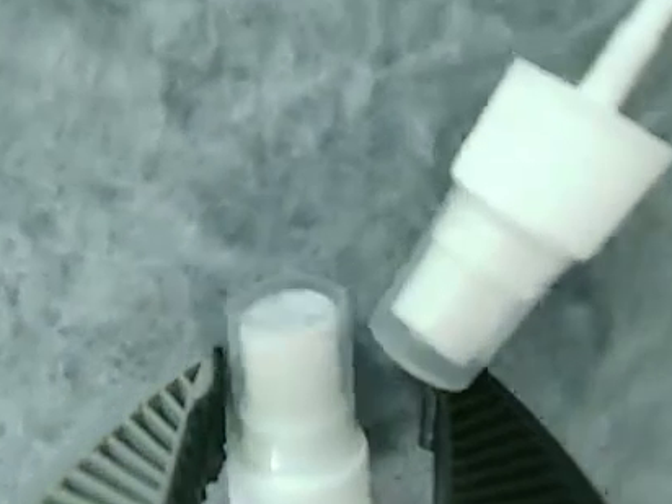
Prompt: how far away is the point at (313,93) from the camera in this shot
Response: Maybe 0.118 m.

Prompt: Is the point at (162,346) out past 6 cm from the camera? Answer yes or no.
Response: Yes

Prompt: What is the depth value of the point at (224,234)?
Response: Maybe 0.126 m.

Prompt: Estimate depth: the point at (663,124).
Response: About 0.122 m from the camera.

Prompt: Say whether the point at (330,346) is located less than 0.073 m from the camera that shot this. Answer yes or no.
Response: No

